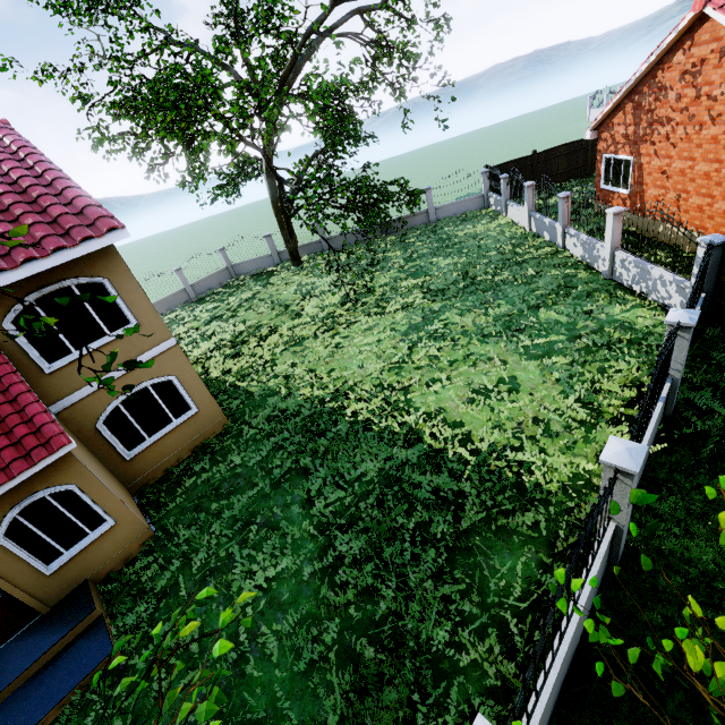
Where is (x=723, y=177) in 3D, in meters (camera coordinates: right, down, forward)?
(10.76, -5.52, 10.81)

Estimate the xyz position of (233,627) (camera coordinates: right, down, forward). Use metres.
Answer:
(-2.36, 4.85, 6.64)

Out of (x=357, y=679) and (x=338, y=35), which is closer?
(x=357, y=679)

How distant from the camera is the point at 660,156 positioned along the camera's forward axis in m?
12.8

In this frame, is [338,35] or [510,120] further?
[510,120]

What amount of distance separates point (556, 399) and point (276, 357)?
10.3m

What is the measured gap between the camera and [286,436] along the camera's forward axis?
34.4 feet

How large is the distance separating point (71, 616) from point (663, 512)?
37.4ft

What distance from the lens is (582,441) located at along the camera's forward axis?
25.4ft

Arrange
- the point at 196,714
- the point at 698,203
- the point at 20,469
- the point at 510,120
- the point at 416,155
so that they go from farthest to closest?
the point at 510,120
the point at 416,155
the point at 698,203
the point at 20,469
the point at 196,714

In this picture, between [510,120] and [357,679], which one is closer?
[357,679]

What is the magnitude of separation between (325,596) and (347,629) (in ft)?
2.26

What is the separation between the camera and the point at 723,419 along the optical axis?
24.2 ft

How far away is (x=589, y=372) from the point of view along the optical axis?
9547 millimetres

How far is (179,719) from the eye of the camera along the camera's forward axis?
5.97ft

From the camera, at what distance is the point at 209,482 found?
987 centimetres

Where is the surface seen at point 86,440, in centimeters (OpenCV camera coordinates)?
(-699, 197, 918)

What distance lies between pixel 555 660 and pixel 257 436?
859 centimetres

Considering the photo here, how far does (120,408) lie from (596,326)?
13.6 meters

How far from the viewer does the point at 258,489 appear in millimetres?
9195

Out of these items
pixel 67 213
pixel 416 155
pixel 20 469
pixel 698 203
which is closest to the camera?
pixel 20 469

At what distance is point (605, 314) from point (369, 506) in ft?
30.4

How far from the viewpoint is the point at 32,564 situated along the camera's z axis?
7.14m
